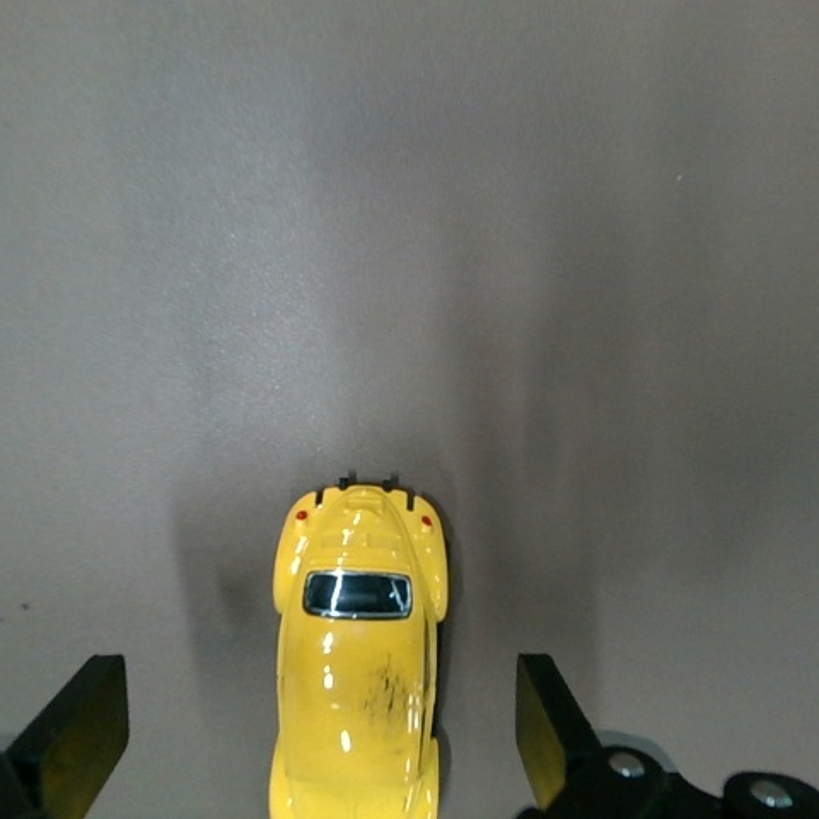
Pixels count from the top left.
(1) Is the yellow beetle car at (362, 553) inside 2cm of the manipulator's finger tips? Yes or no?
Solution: No
